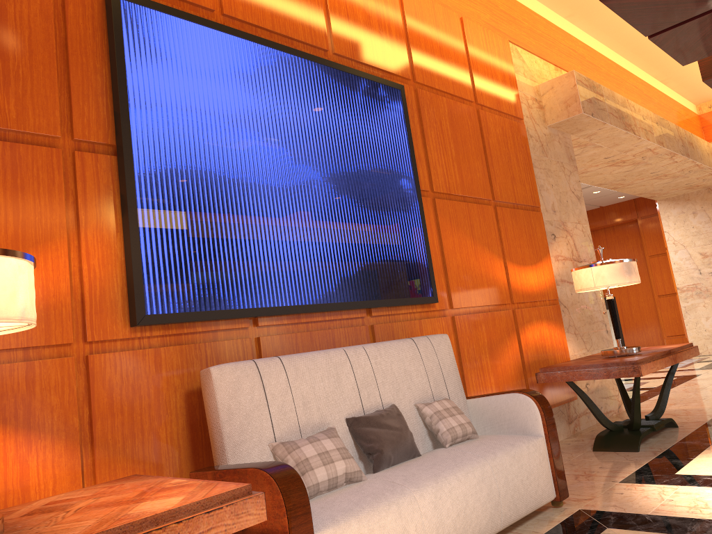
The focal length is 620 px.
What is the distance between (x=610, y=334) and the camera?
5.90m

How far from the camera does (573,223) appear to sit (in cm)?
584

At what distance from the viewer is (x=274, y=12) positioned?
3420 millimetres

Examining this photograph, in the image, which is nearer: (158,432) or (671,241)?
(158,432)

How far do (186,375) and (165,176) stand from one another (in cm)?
85

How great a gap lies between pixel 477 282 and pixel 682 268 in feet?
26.1

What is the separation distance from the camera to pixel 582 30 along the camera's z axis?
7.20 m

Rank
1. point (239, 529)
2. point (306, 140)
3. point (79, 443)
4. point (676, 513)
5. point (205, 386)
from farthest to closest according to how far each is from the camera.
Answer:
point (306, 140) → point (676, 513) → point (205, 386) → point (79, 443) → point (239, 529)

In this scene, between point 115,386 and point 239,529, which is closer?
point 239,529

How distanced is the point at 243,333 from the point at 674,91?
9299 mm

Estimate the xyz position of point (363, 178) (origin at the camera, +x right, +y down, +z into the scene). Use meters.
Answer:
(0.05, -0.37, 3.59)

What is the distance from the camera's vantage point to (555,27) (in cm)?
656

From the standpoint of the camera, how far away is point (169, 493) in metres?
1.72

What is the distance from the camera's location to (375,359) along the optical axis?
9.88 ft

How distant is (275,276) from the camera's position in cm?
296

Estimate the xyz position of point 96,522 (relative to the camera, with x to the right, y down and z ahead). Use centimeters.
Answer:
(-63, 68, 149)

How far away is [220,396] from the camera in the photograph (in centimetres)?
237

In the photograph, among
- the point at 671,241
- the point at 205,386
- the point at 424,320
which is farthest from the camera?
the point at 671,241

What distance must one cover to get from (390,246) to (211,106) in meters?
1.33

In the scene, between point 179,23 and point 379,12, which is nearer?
point 179,23

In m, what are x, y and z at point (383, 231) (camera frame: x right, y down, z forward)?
(0.16, -0.06, 3.61)

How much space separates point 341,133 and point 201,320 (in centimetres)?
145

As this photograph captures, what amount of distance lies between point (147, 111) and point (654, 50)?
7502 millimetres
